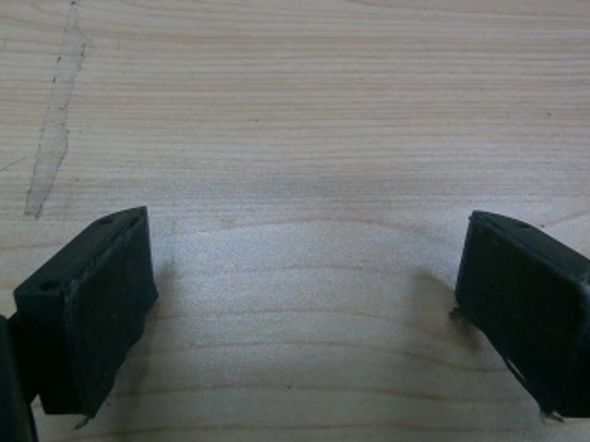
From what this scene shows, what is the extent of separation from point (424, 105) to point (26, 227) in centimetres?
16.6

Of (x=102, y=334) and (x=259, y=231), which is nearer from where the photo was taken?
(x=102, y=334)

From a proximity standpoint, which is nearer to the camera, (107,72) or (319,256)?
(319,256)

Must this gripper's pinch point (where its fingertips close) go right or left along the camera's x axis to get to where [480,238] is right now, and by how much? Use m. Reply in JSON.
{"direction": "right", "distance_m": 0.042}

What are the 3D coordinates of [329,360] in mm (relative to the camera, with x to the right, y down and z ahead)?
(11, 45, 129)

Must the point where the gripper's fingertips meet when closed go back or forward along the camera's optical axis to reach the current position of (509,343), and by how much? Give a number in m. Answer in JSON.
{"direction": "back", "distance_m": 0.023}

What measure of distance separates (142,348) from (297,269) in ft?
0.188

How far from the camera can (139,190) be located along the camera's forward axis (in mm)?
148

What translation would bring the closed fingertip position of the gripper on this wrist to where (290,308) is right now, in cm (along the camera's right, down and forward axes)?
(-0.4, 2.2, 2.1)

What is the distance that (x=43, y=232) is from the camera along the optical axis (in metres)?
0.137

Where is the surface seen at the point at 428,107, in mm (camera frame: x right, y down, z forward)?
(57, -49, 176)

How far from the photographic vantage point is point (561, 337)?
7.8 centimetres

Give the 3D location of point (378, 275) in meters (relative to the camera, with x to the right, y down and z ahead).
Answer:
(0.029, 0.019, 0.142)

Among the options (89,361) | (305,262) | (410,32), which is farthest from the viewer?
(410,32)

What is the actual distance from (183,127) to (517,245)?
0.126 metres

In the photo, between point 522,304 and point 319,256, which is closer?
point 522,304

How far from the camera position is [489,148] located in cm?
17.0

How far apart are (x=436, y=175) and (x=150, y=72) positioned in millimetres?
129

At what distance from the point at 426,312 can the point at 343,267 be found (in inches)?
1.23

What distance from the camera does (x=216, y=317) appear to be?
0.131m

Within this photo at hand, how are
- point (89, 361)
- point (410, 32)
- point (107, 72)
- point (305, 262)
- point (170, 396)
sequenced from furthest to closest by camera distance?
point (410, 32) → point (107, 72) → point (305, 262) → point (170, 396) → point (89, 361)

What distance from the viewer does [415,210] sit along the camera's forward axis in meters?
0.155

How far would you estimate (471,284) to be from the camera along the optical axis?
0.105m

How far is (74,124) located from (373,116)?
12.4cm

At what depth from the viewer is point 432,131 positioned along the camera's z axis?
0.562 feet

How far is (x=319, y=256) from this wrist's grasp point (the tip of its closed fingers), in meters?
0.031

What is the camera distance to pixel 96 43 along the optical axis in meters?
0.177
